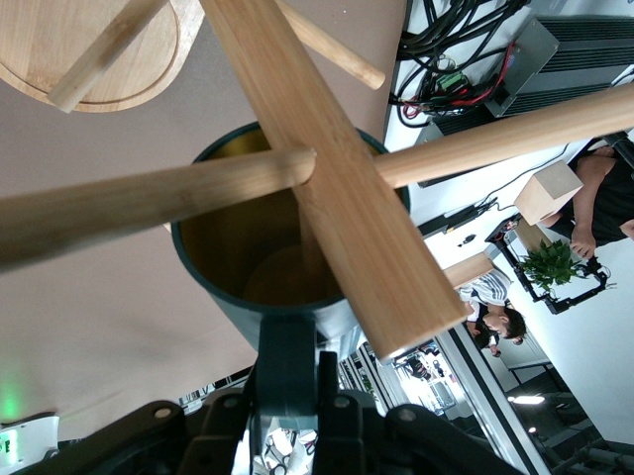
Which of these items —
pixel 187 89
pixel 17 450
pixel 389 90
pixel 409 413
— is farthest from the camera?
pixel 17 450

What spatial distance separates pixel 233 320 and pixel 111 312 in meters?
0.64

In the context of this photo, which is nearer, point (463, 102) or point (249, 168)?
point (249, 168)

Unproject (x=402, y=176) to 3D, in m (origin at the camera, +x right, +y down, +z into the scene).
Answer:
(0.022, -0.017, 0.102)

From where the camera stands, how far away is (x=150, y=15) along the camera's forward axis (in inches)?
6.38

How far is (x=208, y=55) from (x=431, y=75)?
296 mm

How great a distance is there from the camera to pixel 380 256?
93mm

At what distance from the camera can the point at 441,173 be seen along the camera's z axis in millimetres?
102

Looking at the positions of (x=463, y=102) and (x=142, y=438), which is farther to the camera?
(x=463, y=102)

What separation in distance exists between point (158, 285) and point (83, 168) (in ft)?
1.07

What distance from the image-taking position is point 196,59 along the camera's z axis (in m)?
0.33

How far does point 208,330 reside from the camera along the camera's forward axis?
0.99 meters

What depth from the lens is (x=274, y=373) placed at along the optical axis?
113mm

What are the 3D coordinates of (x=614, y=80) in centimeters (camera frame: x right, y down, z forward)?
(48.0, -26.3, 62.1)

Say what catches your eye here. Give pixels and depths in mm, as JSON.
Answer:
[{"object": "pegs", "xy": [149, 202], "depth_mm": 66}]

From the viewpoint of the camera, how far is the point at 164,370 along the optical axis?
3.808ft

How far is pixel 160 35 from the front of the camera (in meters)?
0.29
